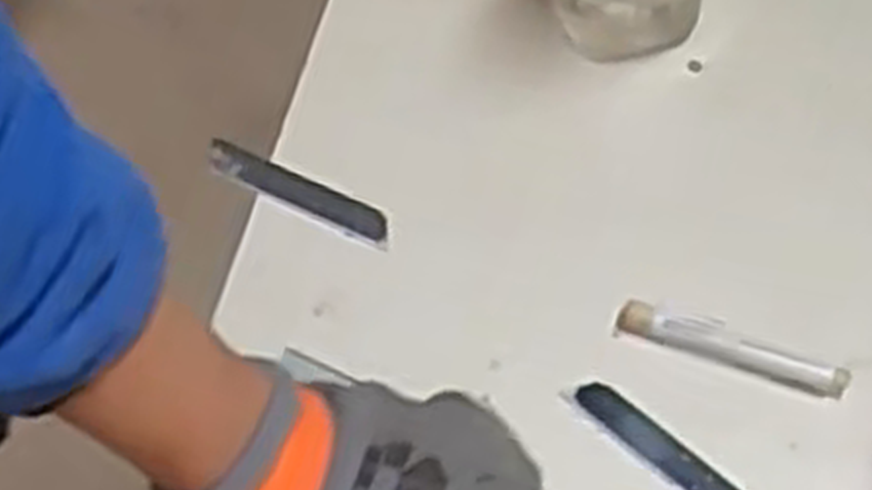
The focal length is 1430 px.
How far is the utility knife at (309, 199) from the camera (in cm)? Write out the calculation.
Opposite edges: (210, 152), (388, 234)
Actual size across the line of sight ≈ 9.3 cm
Size in pixels = √((388 − 210)² + (234 − 152)²) = 196 px
Depth = focal length × actual size ÷ size in pixels = 1430 × 9.3 ÷ 196 = 67.9 cm
